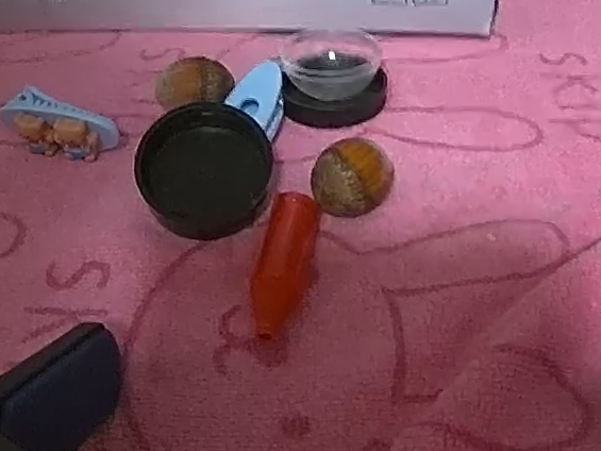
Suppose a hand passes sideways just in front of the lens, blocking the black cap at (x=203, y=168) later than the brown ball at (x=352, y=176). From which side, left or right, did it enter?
right
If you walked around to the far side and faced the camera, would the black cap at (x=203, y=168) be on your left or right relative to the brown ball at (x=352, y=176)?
right
